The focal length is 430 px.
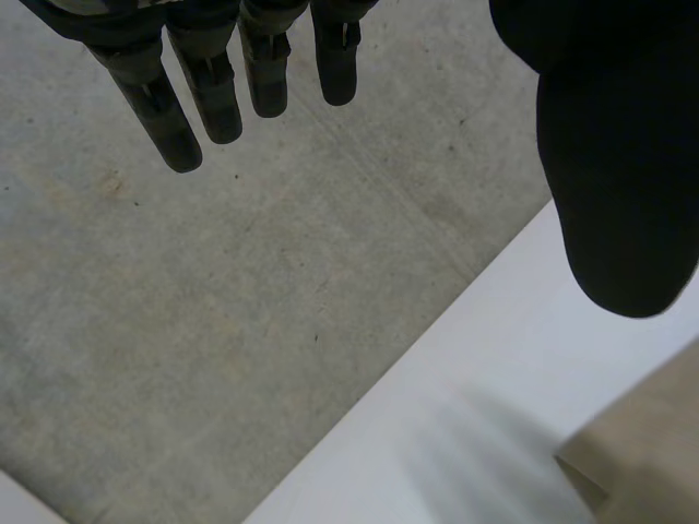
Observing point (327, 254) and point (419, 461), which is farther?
point (327, 254)

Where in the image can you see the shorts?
[650, 448]

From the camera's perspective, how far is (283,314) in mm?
549

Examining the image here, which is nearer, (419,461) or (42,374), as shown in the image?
(419,461)

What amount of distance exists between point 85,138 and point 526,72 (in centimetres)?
58.2

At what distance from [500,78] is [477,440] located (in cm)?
48.3

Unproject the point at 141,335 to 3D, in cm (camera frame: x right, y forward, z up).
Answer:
(-25.5, 52.0, -8.6)

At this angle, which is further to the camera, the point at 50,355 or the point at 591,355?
the point at 50,355

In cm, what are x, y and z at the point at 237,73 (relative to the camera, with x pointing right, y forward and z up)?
(-14.0, 52.8, 23.8)

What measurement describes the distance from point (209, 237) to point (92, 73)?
0.233 m

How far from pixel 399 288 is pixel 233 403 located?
260 mm

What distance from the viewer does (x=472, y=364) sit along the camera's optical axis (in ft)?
1.438

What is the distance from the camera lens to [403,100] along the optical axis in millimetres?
568

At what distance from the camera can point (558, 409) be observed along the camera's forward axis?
30.3 cm

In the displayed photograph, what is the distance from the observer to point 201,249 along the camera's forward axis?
529mm

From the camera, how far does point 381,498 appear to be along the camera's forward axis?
1.256 ft

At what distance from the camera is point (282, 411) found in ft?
1.814

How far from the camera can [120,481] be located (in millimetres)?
523
